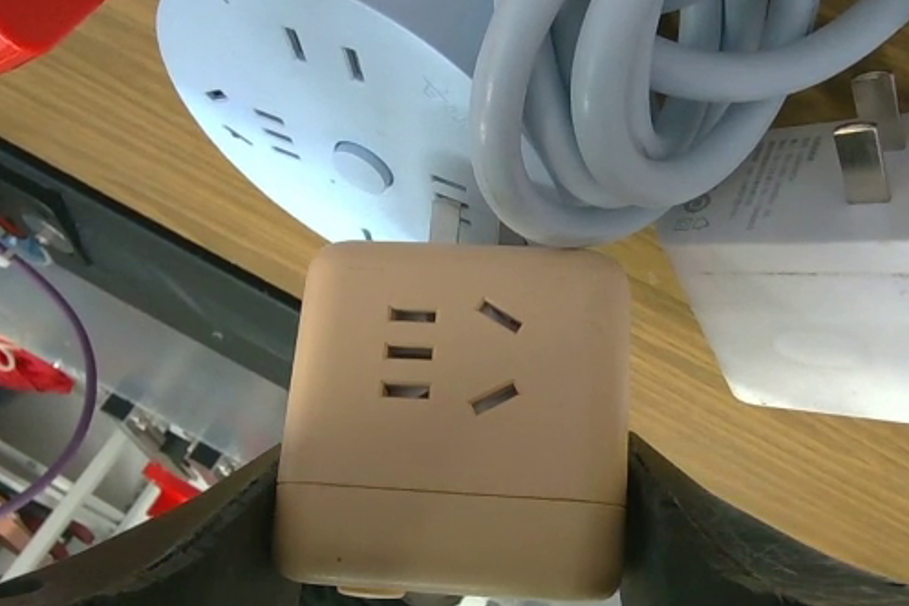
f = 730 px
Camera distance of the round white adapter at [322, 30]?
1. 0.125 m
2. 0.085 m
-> 1.
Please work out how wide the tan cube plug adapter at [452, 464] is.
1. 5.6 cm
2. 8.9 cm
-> 1.
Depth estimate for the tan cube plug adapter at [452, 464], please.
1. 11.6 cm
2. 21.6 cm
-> 1.
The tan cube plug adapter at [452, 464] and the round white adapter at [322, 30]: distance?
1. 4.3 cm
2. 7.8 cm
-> 2.
